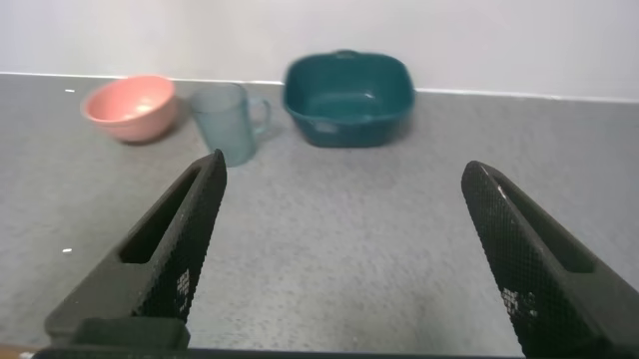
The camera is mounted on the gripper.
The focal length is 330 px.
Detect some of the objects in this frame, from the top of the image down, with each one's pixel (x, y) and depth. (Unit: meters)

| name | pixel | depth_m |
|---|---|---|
| teal plastic container | [341, 99] | 0.632 |
| pink bowl | [136, 108] | 0.604 |
| blue translucent mug | [220, 112] | 0.443 |

